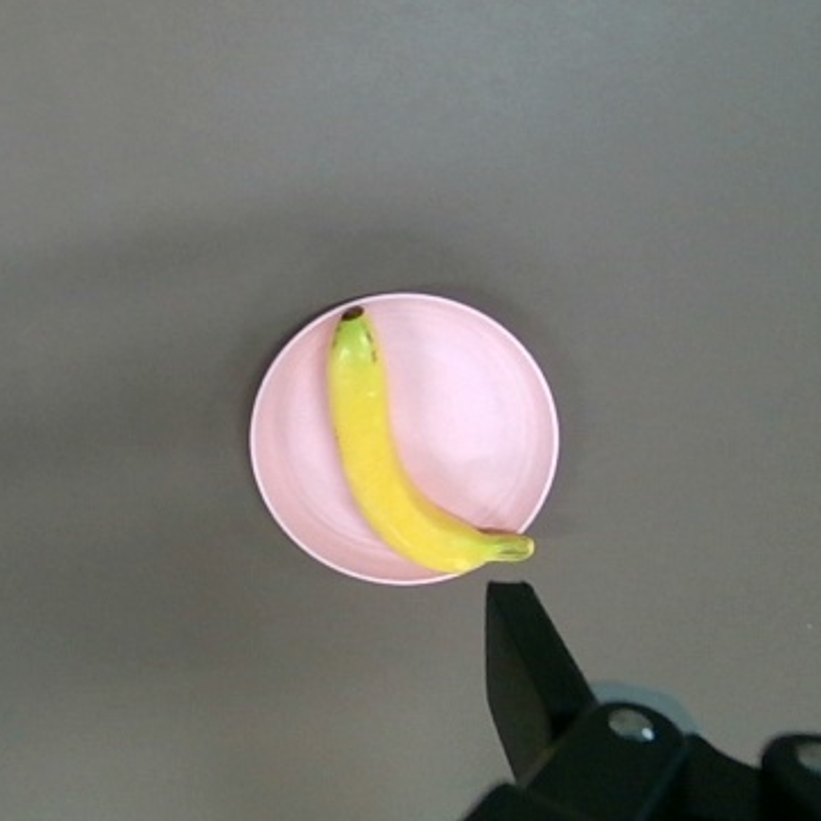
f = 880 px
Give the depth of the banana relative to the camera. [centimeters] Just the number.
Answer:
56.4
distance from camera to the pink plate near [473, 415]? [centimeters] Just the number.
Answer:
57.6
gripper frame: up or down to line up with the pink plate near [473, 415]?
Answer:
down
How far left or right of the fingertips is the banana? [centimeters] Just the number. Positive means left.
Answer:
-10.6
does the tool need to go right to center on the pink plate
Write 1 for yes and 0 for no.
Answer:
1
